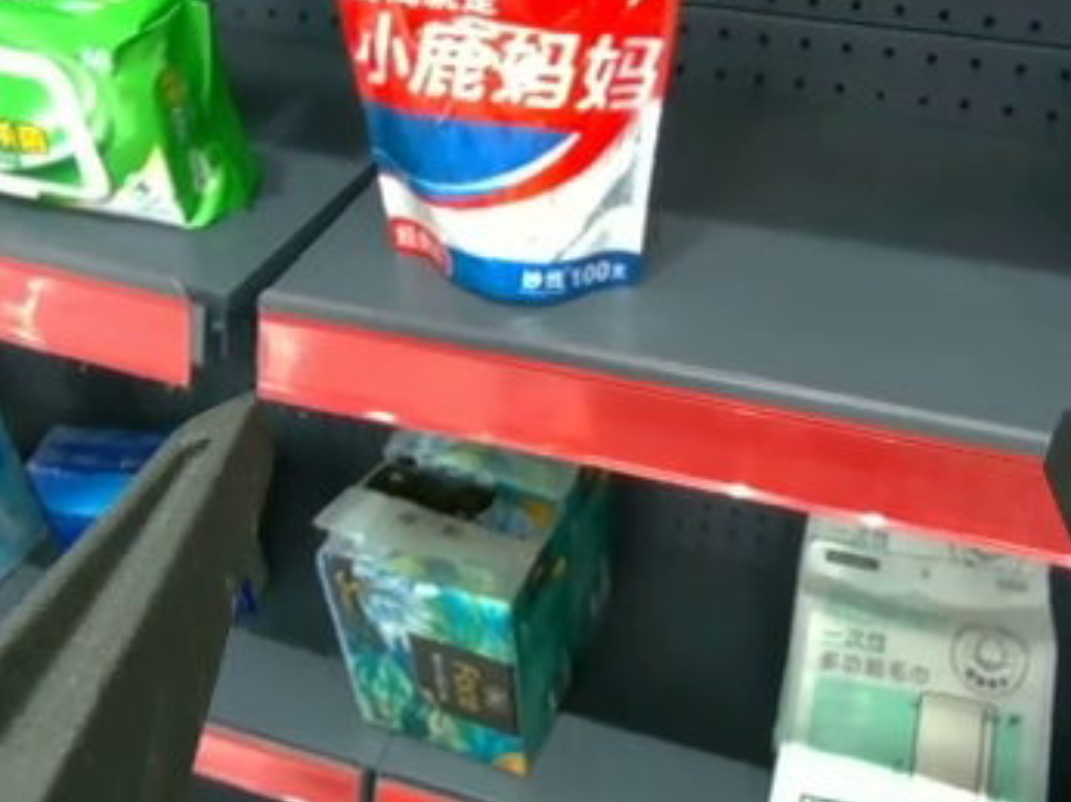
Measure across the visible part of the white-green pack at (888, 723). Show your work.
Actual size ≈ 16.5 cm
Endpoints: (783, 709), (1046, 744)
Apparent size = √((1046 − 783)² + (744 − 709)²) = 265 px
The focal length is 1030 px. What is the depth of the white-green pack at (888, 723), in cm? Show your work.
Depth = focal length × actual size ÷ apparent size = 1030 × 16.5 ÷ 265 = 64.1 cm
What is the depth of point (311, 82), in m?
0.608
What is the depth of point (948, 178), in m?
0.538
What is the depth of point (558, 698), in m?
0.712
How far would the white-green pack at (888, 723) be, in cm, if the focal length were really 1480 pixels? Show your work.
Depth = focal length × actual size ÷ apparent size = 1480 × 16.5 ÷ 265 = 92.2 cm
